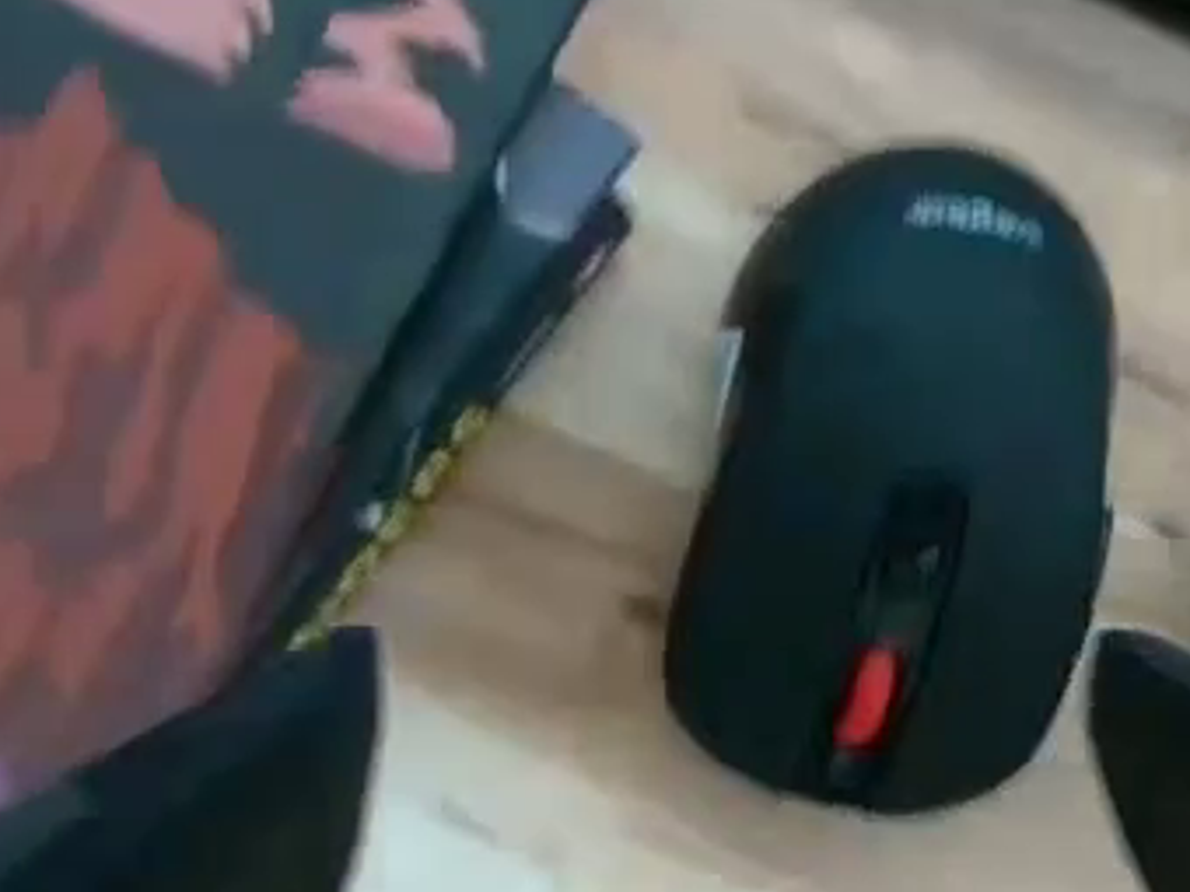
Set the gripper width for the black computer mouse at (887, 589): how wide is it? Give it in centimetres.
Around 5.7 cm, I'd say.
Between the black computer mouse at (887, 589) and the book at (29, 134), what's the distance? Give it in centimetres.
About 13.7 cm, straight-line.
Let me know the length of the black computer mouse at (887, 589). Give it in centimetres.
It's about 9.9 cm long.
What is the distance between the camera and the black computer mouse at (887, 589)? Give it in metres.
0.161 m.
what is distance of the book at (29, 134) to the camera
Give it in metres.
The depth is 0.160 m.
